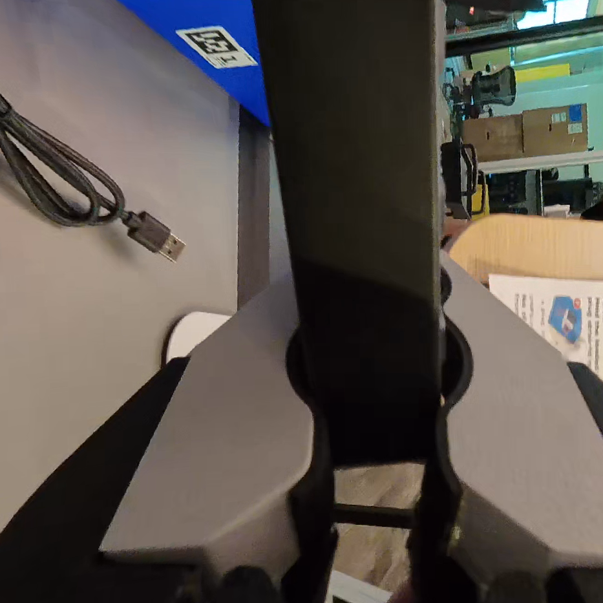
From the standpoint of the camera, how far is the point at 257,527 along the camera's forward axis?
0.068 m

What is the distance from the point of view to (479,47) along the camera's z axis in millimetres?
1548

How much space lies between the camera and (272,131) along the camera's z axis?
0.224 ft

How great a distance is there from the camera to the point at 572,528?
0.061m

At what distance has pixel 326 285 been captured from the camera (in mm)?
76

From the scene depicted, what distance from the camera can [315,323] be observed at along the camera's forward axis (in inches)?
3.13

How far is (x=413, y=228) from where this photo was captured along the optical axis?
71mm

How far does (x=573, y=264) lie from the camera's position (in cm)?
30.5
